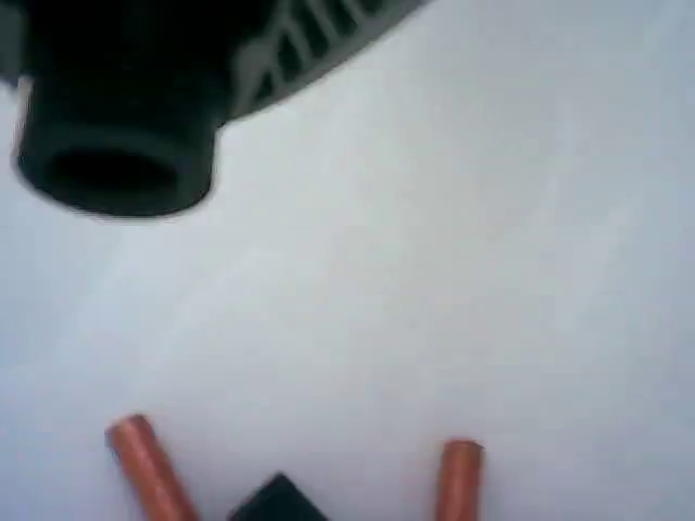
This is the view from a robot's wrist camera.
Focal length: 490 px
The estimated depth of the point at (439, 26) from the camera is 229mm.
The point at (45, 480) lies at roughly 260mm from the camera.
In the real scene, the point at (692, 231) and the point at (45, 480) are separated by 359mm, point to point.
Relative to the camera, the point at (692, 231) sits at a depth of 249mm.
